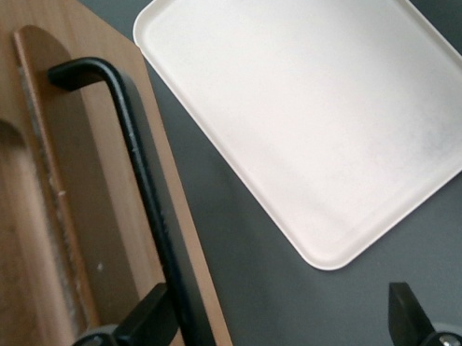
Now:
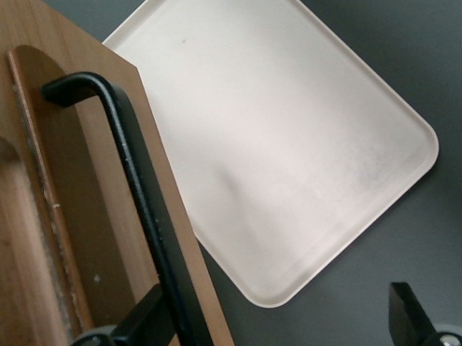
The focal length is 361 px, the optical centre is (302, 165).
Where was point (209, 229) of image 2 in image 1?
[266, 191]
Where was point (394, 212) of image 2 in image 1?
[456, 182]
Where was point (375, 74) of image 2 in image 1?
[446, 41]
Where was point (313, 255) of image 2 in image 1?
[372, 221]
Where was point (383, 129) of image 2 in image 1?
[450, 98]
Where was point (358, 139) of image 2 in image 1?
[424, 107]
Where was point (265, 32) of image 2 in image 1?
out of view
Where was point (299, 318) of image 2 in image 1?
[354, 283]
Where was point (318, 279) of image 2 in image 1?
[376, 245]
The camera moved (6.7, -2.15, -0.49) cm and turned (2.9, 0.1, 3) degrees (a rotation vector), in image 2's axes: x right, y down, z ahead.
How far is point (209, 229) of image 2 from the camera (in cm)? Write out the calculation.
In image 1: (266, 191)
Lens distortion: small
With the camera's turn undone = (266, 191) rotated by (-2.9, -0.1, -3) degrees = (267, 211)
Disparity in x = 267 - 209 = 58 px
Pixels from centre = 267 - 302 = -35 px
Depth = (focal length * move right - pixels from centre * move ahead) / disparity = (361 * 6.7 - (-35) * (-0.49)) / 58 = (2418.7 - 17.15) / 58 = 2401.55 / 58 = 41.4 cm
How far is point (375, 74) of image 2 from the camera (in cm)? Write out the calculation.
In image 1: (446, 41)
Lens distortion: small
With the camera's turn undone = (446, 41) rotated by (-2.9, -0.1, -3) degrees = (437, 54)
Disparity in x = 437 - 375 = 62 px
Pixels from centre = 437 - 302 = 135 px
Depth = (focal length * move right - pixels from centre * move ahead) / disparity = (361 * 6.7 - 135 * (-0.49)) / 62 = (2418.7 - (-66.15)) / 62 = 2484.85 / 62 = 40.1 cm
